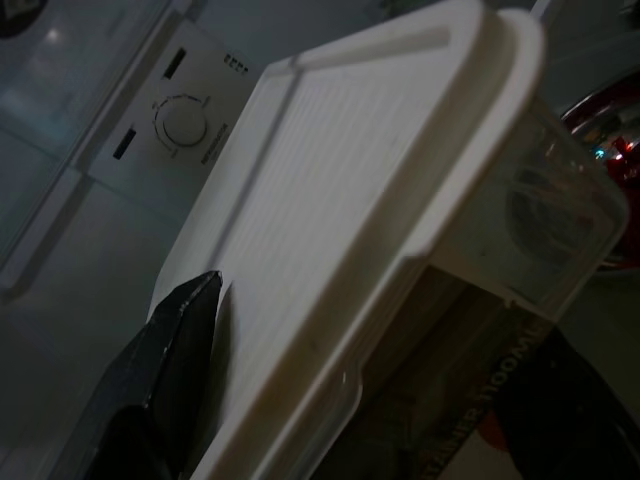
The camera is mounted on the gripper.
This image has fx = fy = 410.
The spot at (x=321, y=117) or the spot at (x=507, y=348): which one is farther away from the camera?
spot at (x=321, y=117)

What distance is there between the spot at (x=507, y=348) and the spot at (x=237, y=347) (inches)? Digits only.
2.1

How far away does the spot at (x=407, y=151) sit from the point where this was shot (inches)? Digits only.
2.6

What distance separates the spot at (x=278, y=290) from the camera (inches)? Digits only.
3.2

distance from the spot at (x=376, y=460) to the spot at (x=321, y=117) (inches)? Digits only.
3.3

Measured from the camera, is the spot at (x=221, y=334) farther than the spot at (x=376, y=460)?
Yes.

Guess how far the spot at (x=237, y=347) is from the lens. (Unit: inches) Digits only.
3.4

